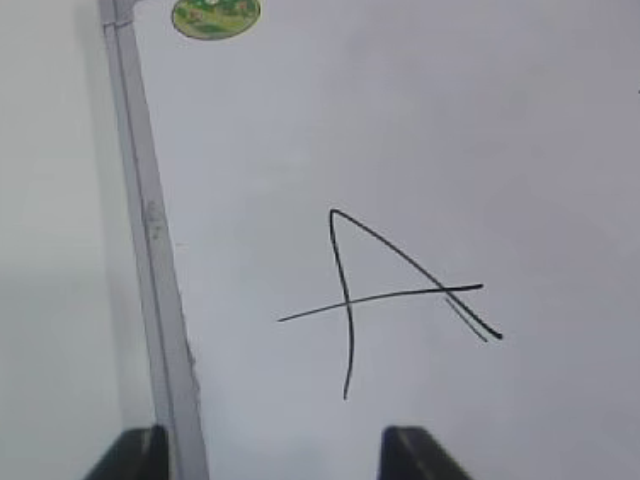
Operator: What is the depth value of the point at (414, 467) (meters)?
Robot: Approximately 0.10 meters.
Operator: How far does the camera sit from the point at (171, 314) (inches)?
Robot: Approximately 13 inches.
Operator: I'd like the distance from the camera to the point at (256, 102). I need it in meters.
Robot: Approximately 0.41 meters.
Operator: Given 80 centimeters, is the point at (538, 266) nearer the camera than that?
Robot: Yes.
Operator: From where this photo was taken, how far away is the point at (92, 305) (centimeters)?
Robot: Approximately 34 centimeters.
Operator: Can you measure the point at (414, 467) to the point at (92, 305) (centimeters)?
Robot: Approximately 26 centimeters.
